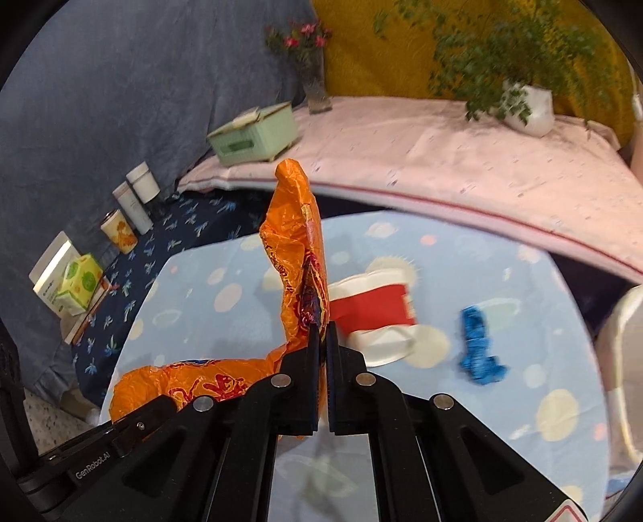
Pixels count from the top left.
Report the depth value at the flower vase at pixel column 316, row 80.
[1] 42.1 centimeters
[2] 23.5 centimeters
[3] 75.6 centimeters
[3] 75.6 centimeters
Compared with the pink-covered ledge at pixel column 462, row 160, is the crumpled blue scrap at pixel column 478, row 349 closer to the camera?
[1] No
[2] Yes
[2] Yes
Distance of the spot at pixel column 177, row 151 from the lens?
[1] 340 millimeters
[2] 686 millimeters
[2] 686 millimeters
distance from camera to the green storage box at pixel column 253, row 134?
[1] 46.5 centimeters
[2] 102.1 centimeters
[1] 46.5 centimeters
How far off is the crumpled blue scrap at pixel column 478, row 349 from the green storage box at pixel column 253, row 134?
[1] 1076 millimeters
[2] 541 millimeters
[2] 541 millimeters
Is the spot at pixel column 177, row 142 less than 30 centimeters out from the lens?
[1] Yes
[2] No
[2] No
